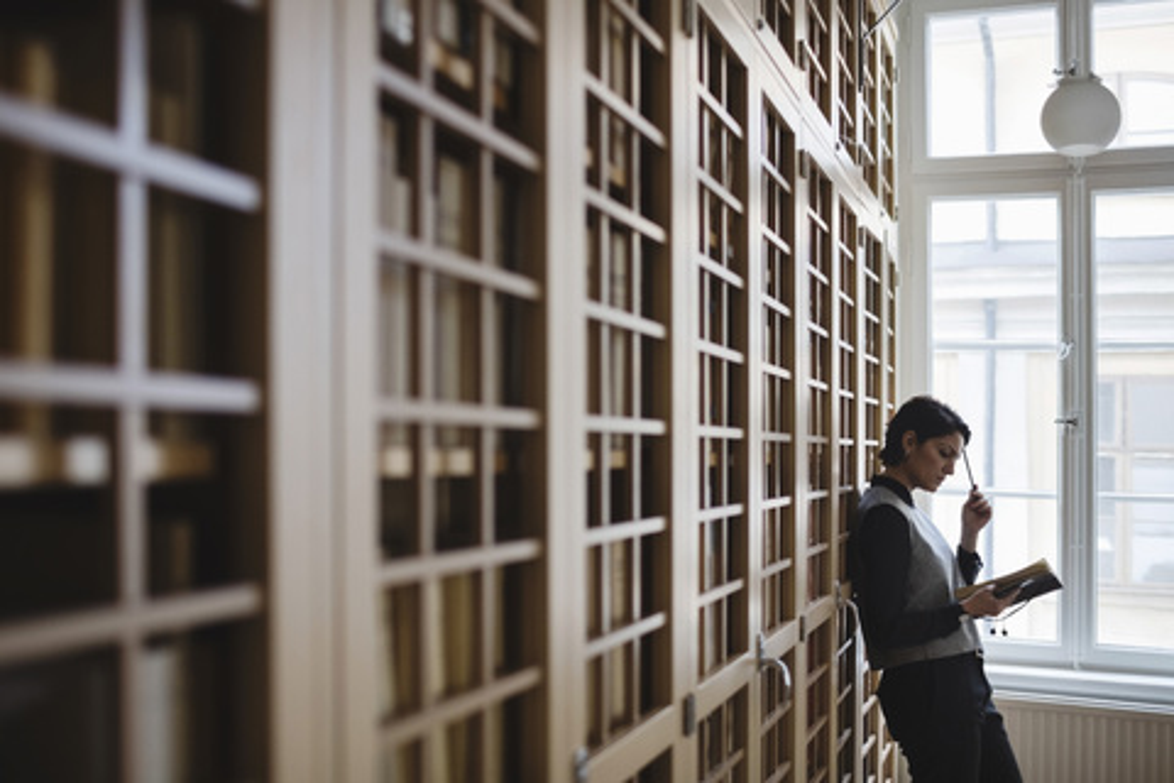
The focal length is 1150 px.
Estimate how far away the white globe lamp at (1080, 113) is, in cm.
387.3
